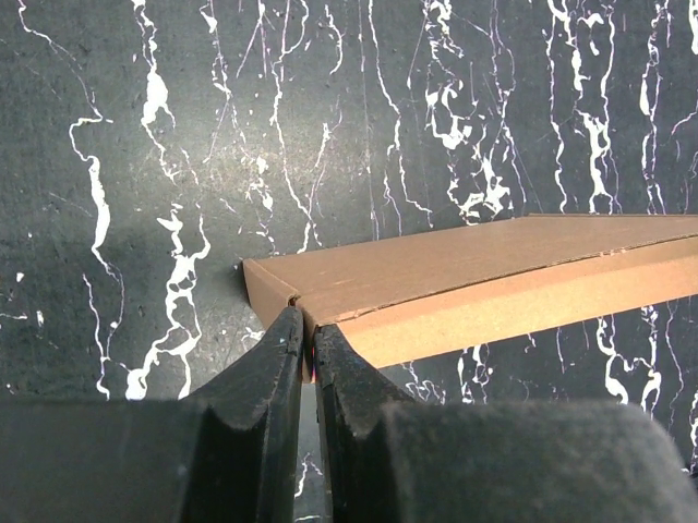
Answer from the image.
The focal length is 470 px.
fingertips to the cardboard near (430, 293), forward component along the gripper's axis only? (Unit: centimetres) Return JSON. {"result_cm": 1.5}
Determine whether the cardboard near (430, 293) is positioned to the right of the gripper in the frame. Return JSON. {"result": true}
